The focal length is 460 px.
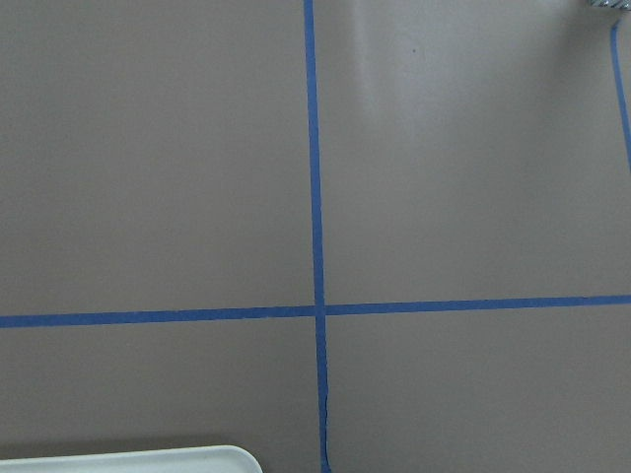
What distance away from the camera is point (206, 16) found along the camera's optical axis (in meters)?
0.470

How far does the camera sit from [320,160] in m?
0.470

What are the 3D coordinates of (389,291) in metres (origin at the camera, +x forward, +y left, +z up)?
(0.462, -0.074, -0.052)

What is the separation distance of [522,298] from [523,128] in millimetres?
196

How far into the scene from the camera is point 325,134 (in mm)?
476

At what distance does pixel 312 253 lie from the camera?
1.481 feet

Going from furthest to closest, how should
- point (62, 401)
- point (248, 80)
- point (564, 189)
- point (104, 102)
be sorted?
point (564, 189)
point (248, 80)
point (104, 102)
point (62, 401)

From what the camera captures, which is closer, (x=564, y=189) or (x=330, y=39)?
(x=330, y=39)

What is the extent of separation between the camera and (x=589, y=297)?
0.511m

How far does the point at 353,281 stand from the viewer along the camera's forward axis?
1.495 feet

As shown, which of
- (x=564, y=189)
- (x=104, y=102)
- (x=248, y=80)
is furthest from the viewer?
(x=564, y=189)

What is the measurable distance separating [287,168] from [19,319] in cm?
27.3

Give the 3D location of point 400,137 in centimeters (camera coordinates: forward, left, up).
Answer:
(49.4, -9.1, 11.0)

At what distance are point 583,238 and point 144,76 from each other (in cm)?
50.3

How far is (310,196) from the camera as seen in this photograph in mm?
461

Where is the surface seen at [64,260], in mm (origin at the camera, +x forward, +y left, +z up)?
(403, 221, -19)

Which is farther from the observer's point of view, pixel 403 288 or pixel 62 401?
pixel 403 288

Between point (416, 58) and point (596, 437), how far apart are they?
45.3cm

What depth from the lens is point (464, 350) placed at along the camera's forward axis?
468mm

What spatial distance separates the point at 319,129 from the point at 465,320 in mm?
249

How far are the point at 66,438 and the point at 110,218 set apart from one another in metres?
0.190

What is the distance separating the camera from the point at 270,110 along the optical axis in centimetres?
46.7

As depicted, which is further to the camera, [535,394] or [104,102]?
[535,394]
